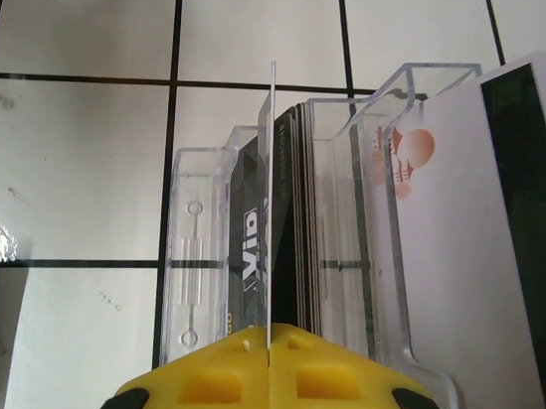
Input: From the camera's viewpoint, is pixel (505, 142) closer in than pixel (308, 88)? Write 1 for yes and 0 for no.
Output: 1
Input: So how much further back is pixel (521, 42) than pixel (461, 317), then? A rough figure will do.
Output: 15 centimeters.
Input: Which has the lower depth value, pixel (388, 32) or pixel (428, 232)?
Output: Pixel (428, 232).
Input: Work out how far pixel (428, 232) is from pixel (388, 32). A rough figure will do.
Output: 18 centimeters.
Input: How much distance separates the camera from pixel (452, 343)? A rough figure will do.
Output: 10 centimeters.
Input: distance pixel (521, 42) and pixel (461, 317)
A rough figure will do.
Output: 23 centimeters.
